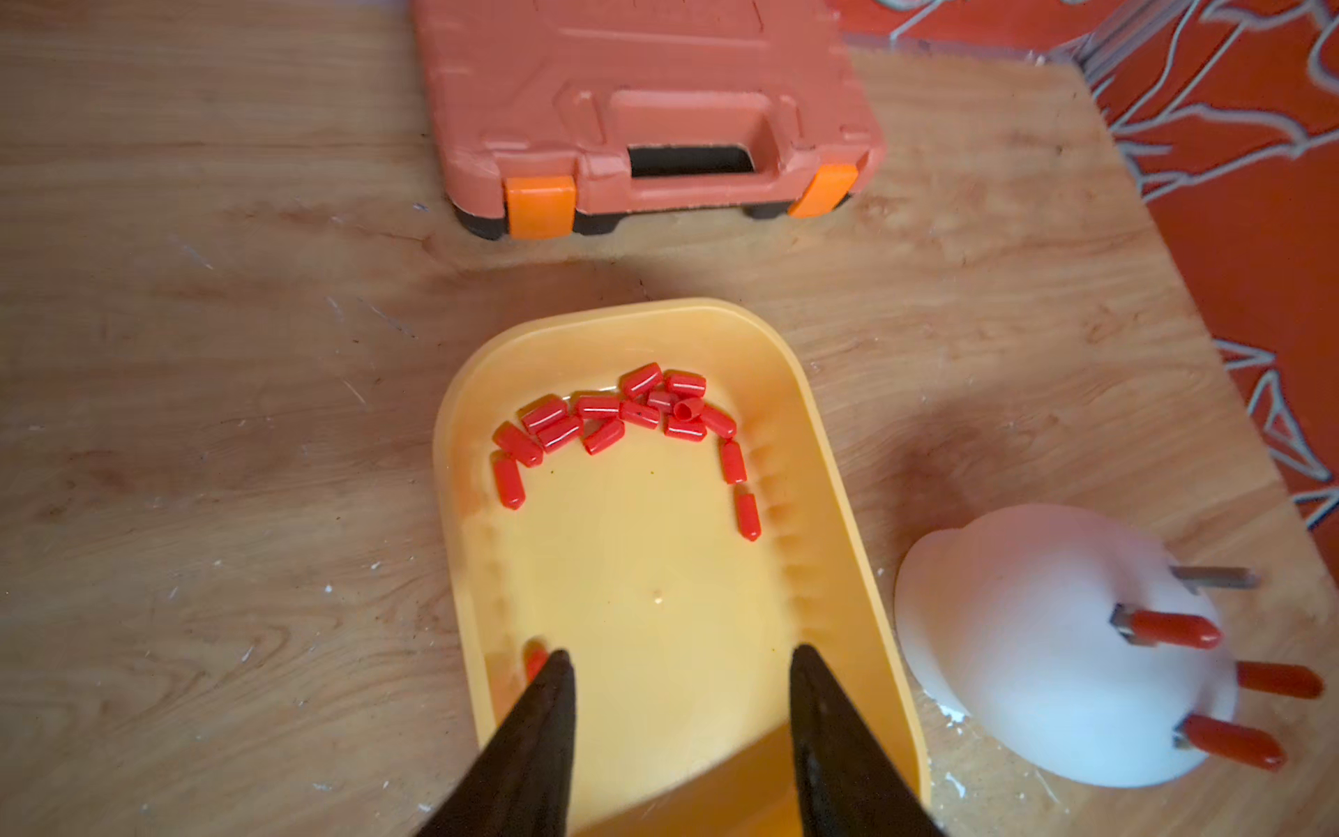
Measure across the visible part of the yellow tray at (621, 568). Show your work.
Real span: about 17.0 cm
Edge pixels: (457, 612), (860, 544)
Span in the image = sqrt((860 - 457)^2 + (612 - 544)^2) = 409 px
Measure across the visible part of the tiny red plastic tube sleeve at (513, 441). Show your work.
Real span: about 2.6 cm
Edge pixels: (498, 429), (541, 462)
Span in the image = sqrt((541 - 498)^2 + (462 - 429)^2) = 54 px
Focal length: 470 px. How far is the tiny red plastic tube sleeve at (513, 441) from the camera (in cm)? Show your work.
Distance = focal length * real span / span in the image = 470 * 2.6 / 54 = 22.6 cm
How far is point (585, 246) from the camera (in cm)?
28.3
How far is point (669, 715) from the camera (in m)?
0.229
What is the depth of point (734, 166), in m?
0.297
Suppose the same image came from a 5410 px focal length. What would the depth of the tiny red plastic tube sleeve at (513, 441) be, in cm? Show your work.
Distance = focal length * real span / span in the image = 5410 * 2.6 / 54 = 260.5 cm
